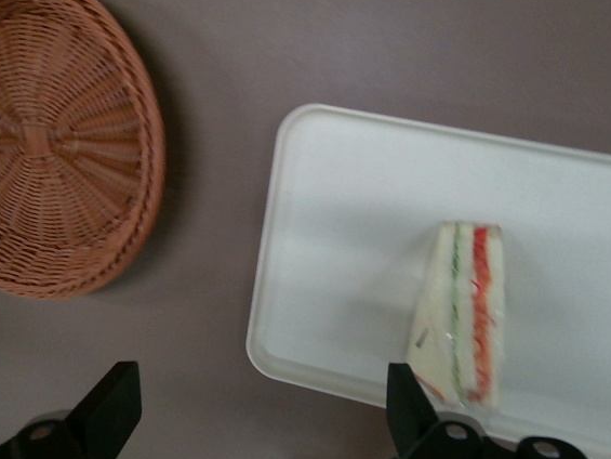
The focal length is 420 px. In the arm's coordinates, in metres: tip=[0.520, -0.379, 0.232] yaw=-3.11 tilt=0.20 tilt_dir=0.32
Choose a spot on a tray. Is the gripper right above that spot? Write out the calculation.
Tray: pixel (339, 207)
Where the gripper would land: (332, 235)
Error right in the picture ≈ 0.006 m
Error up in the picture ≈ 0.027 m
Picture right, in the arm's axes = (cos(yaw), sin(yaw)) = (cos(-3.11), sin(-3.11)) = (-1.000, -0.032)
Picture up, in the arm's axes = (-sin(yaw), cos(yaw)) = (0.032, -1.000)
Move = error right × picture right + error up × picture up = 0.006 × (-1.000, -0.032) + 0.027 × (0.032, -1.000) = (-0.005, -0.027) m
New position = tip + move = (0.520, -0.379) + (-0.005, -0.027) = (0.515, -0.406) m
Length of the move = √((-0.005)² + (-0.027)²) = 0.027 m
Lined up (within 0.02 m)? 0.027 ≥ 0.02, so no
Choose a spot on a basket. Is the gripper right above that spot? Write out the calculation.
Basket: pixel (42, 142)
Where the gripper would land: (332, 235)
Error right in the picture ≈ -0.279 m
Error up in the picture ≈ 0.086 m
Picture right, in the arm's axes = (cos(yaw), sin(yaw)) = (cos(-3.11), sin(-3.11)) = (-1.000, -0.032)
Picture up, in the arm's axes = (-sin(yaw), cos(yaw)) = (0.032, -1.000)
Move = error right × picture right + error up × picture up = -0.279 × (-1.000, -0.032) + 0.086 × (0.032, -1.000) = (0.282, -0.077) m
New position = tip + move = (0.520, -0.379) + (0.282, -0.077) = (0.802, -0.456) m
Length of the move = √(0.282² + (-0.077)²) = 0.292 m
Lined up (within 0.02 m)? 0.292 ≥ 0.02, so no
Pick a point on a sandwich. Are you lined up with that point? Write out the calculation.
Sandwich: pixel (460, 312)
Where the gripper would land: (332, 235)
Error right in the picture ≈ 0.115 m
Error up in the picture ≈ -0.064 m
Picture right, in the arm's axes = (cos(yaw), sin(yaw)) = (cos(-3.11), sin(-3.11)) = (-1.000, -0.032)
Picture up, in the arm's axes = (-sin(yaw), cos(yaw)) = (0.032, -1.000)
Move = error right × picture right + error up × picture up = 0.115 × (-1.000, -0.032) + (-0.064) × (0.032, -1.000) = (-0.117, 0.060) m
New position = tip + move = (0.520, -0.379) + (-0.117, 0.060) = (0.403, -0.319) m
Length of the move = √((-0.117)² + 0.060²) = 0.131 m
Lined up (within 0.02 m)? 0.131 ≥ 0.02, so no
